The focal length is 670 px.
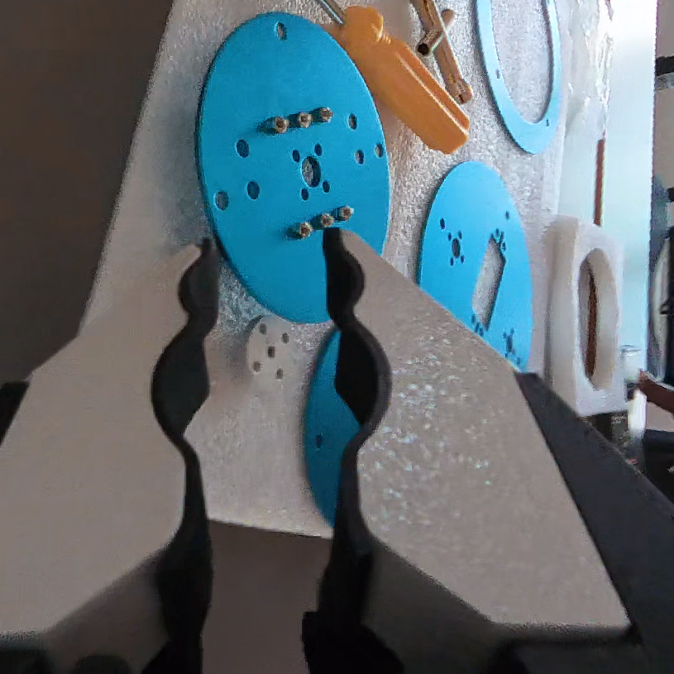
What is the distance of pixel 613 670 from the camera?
65 mm

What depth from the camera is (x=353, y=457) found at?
8.4cm

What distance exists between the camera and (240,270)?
6.01 inches

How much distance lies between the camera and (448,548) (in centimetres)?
7.4

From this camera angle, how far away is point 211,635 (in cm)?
17.1

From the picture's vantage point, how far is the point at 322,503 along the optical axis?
0.202 m
